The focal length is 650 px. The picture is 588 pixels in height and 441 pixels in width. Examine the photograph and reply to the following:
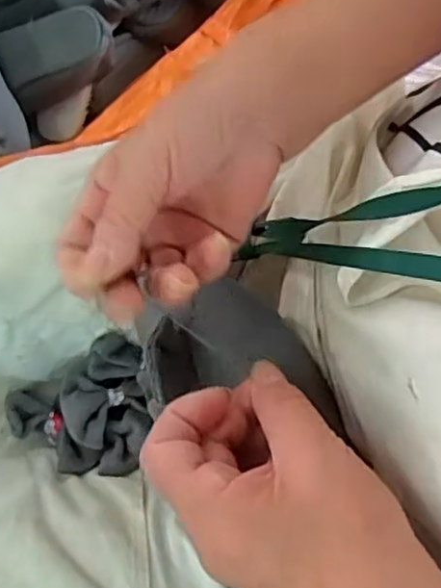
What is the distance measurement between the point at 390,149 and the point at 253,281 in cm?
11.8

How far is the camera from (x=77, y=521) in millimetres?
376

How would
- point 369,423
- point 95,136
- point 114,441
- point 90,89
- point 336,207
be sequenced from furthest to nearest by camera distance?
point 90,89 → point 95,136 → point 114,441 → point 336,207 → point 369,423

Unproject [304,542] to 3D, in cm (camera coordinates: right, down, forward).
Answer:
(2.9, 8.8, 25.6)

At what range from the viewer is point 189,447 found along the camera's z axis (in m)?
0.28

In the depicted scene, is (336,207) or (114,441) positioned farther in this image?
(114,441)

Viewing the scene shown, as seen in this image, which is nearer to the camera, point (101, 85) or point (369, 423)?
point (369, 423)

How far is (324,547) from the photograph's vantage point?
0.835 feet

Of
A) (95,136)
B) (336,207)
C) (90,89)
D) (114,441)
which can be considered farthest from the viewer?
(90,89)

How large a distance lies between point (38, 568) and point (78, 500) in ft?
0.13

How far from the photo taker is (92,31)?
624 millimetres

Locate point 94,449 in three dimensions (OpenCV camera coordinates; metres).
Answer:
(-0.080, 0.095, 0.415)

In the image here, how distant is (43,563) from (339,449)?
0.623ft

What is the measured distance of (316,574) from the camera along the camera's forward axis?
25.6 cm

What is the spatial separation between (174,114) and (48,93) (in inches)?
19.10

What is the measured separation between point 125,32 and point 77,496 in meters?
0.53

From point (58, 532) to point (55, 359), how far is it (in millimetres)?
108

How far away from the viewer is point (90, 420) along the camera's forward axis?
41.1 cm

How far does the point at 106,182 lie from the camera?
0.30 m

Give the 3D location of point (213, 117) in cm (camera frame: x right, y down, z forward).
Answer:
(-0.4, -8.1, 28.7)

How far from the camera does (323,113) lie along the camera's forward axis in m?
0.32

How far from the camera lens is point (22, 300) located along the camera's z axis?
38.4 cm
